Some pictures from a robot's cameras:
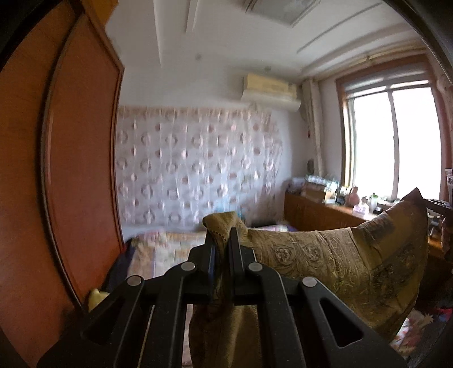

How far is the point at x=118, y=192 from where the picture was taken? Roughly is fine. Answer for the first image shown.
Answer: The camera is 6 feet from the point at x=118, y=192.
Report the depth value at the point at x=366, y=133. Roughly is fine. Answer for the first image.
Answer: Somewhere near 5 feet.
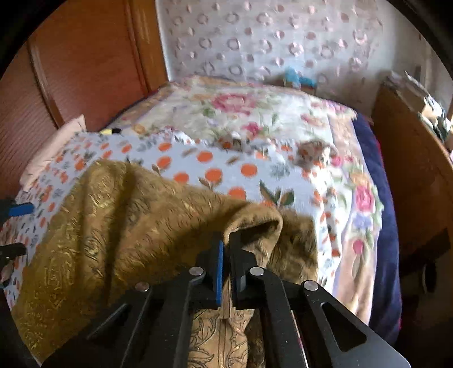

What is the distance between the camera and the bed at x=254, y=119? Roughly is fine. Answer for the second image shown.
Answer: The camera is 3 feet from the bed at x=254, y=119.
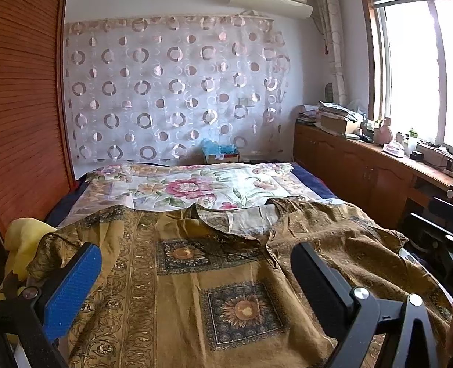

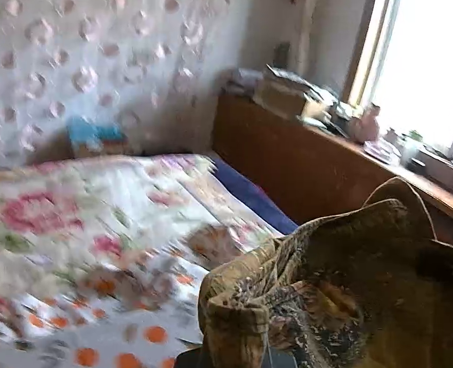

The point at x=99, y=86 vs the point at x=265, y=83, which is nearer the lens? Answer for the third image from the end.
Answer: The point at x=99, y=86 is the nearer one.
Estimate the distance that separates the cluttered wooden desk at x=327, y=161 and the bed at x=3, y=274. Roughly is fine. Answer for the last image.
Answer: Estimated: 5 feet.
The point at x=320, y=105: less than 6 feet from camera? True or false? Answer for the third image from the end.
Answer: True
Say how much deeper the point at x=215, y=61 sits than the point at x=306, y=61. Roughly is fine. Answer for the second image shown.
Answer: By about 1 foot.
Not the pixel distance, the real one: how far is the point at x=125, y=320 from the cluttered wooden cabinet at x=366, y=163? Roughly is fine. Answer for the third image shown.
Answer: I'd say 6 feet.
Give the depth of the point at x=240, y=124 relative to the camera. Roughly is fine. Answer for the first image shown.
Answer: About 7 feet from the camera.
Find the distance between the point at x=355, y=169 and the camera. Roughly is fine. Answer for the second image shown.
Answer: 2 feet.
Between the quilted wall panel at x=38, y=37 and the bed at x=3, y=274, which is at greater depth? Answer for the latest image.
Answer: The quilted wall panel.
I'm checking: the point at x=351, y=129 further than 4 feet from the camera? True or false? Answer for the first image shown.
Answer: True
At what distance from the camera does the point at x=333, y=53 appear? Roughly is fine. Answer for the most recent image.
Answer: 6 feet.
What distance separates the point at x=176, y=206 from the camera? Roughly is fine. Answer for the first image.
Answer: Close to 7 feet.
